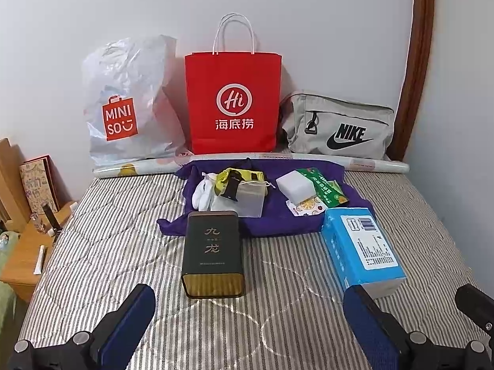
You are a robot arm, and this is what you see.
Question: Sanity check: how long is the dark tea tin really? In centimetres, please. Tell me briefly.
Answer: Looks like 12.9 centimeters.

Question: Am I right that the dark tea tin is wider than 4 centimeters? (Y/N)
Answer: Y

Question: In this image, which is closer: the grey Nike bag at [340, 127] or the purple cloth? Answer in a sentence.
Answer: The purple cloth is closer.

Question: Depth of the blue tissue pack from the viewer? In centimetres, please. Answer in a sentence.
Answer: Its depth is about 33.1 centimeters.

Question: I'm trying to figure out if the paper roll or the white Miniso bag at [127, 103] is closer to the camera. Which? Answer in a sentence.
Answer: The white Miniso bag is closer.

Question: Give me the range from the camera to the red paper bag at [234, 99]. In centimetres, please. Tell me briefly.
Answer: Around 53.3 centimeters.

